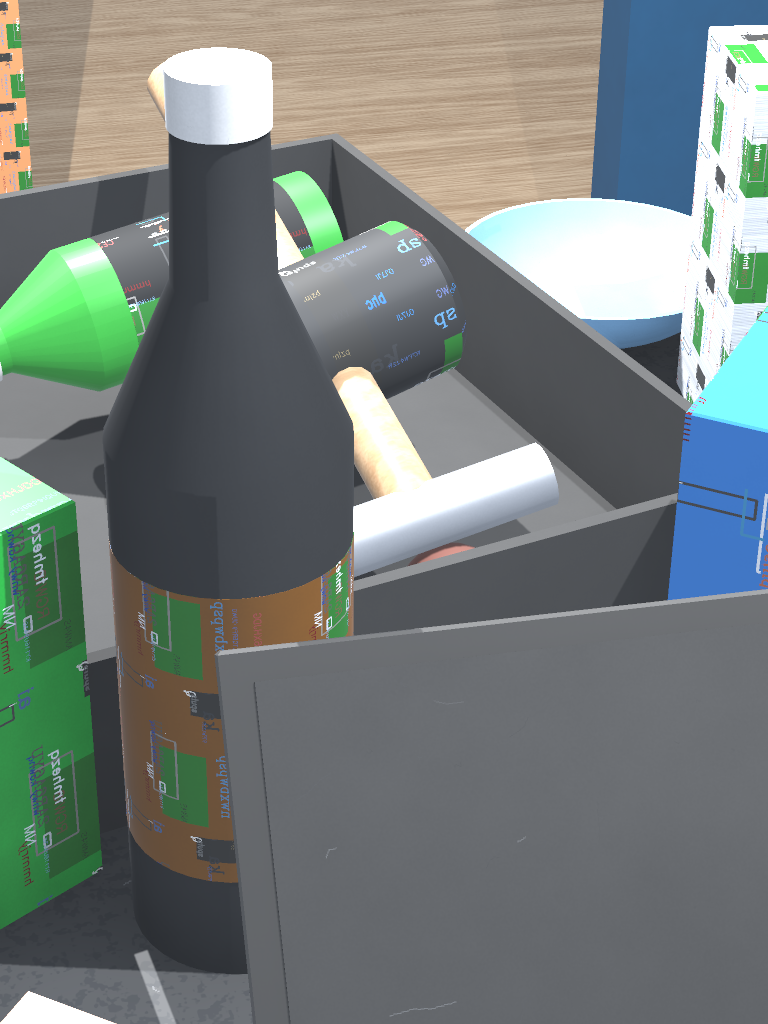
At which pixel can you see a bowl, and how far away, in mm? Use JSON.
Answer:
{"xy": [599, 261], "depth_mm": 1180}

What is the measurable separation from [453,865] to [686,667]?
0.08m

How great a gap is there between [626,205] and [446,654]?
644mm

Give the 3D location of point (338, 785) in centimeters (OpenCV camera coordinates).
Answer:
(-1.2, 7.3, 57.6)

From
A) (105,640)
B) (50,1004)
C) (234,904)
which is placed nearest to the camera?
(50,1004)

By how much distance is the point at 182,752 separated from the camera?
26.67 inches

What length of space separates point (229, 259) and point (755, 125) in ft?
1.25

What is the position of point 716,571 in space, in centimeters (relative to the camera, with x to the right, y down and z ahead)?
(11.1, 2.0, 72.6)

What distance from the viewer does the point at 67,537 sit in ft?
2.26

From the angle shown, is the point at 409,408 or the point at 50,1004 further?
the point at 409,408

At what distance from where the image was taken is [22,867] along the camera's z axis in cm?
73.4

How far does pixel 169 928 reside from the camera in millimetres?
721

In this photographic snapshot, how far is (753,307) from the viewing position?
3.176 ft

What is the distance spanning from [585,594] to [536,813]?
262 millimetres

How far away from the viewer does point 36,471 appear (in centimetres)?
99.6

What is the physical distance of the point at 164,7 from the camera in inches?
167.43

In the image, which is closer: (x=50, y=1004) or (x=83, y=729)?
(x=50, y=1004)

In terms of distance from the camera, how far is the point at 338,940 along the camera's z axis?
574 millimetres
